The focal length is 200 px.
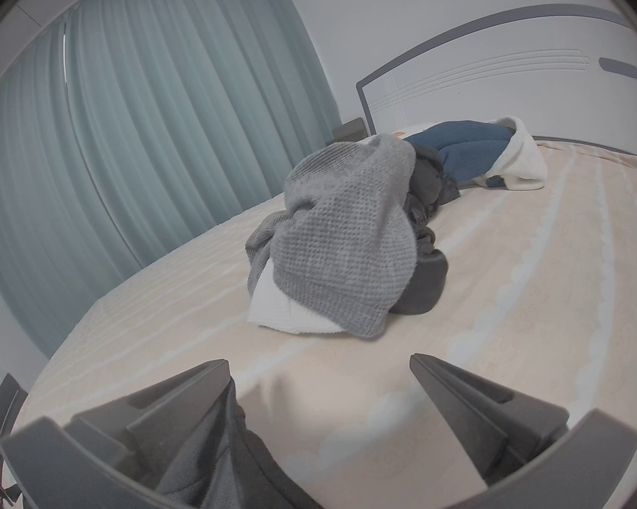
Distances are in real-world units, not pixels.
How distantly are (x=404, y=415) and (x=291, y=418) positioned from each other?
63 mm

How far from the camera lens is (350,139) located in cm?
124.6

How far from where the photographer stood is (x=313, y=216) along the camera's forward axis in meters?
0.111

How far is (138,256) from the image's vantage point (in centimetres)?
100.3

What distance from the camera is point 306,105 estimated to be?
1203mm

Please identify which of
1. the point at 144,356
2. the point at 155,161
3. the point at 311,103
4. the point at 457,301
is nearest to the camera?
the point at 457,301

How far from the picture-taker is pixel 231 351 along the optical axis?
0.509 feet

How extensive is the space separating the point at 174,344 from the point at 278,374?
0.156m

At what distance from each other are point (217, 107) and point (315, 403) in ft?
4.676

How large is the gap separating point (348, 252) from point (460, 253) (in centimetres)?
13.1

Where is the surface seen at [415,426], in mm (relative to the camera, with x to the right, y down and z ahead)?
(47, 82, 71)

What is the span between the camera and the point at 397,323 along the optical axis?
0.422 ft

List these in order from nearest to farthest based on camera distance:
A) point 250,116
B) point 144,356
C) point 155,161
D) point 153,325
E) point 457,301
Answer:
point 457,301 → point 144,356 → point 153,325 → point 155,161 → point 250,116

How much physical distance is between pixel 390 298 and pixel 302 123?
1482mm

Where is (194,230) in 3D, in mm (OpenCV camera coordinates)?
(-775, -152, 1118)

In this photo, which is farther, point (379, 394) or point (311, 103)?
point (311, 103)

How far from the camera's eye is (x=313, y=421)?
3.51 inches

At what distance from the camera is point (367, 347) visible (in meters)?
0.121

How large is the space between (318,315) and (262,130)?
1345 millimetres

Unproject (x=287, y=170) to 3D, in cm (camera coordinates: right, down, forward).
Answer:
(-20.8, -56.5, 128.1)

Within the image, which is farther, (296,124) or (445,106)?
(296,124)

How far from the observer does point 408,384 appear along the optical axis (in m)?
0.091

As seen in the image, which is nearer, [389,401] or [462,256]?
[389,401]
